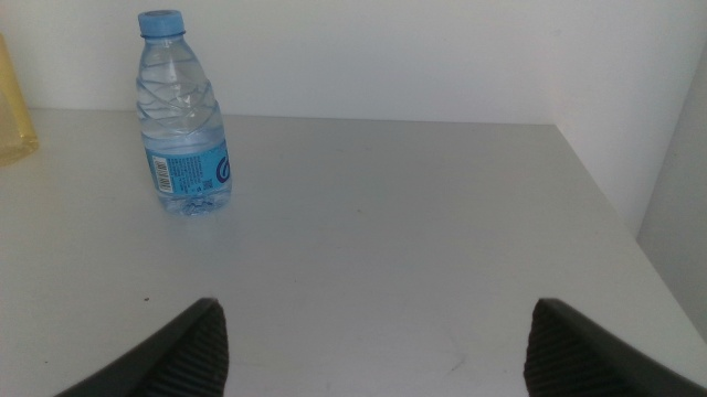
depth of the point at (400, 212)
44 centimeters.
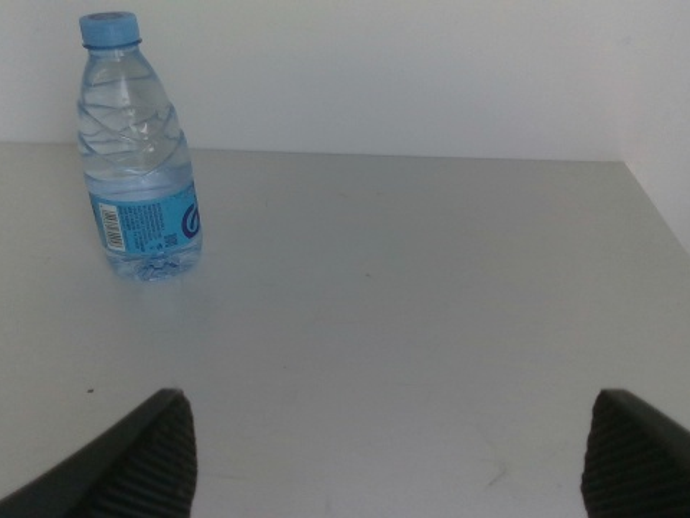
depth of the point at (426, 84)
60 centimeters.
